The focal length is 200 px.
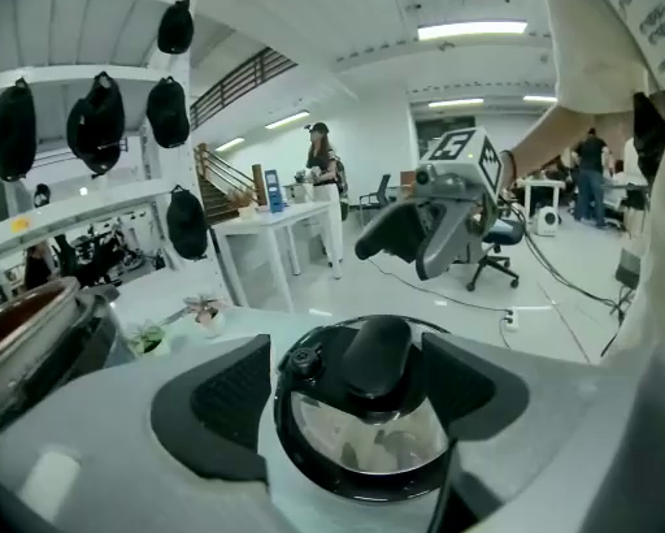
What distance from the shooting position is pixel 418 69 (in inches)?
90.20

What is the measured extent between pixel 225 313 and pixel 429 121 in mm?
6218

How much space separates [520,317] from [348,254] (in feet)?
6.312

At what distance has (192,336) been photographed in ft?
1.239

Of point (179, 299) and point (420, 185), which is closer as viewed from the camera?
point (420, 185)

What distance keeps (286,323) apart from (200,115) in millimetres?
6118

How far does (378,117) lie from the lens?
334.9 cm

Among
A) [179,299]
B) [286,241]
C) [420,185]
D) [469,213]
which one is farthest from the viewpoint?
[286,241]

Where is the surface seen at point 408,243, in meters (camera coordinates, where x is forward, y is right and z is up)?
(0.244, 0.099, 0.029)

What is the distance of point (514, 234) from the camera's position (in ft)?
3.520

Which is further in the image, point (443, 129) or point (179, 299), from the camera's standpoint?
point (443, 129)

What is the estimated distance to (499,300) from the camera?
3.825ft

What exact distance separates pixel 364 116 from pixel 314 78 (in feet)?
4.305

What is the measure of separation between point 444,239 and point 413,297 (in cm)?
146.4

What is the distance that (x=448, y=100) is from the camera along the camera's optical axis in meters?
2.900

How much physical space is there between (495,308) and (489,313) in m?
0.088

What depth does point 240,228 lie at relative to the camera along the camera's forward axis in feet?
3.938

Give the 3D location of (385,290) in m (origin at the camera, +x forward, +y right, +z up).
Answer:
(1.648, 0.447, -0.213)

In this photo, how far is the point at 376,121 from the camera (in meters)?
3.400

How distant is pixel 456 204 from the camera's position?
0.549 ft

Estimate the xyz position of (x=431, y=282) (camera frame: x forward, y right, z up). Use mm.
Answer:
(1585, 858, -158)

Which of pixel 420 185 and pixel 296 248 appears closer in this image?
pixel 420 185

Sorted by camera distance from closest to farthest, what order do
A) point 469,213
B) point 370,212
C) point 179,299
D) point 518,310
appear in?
point 469,213
point 179,299
point 518,310
point 370,212
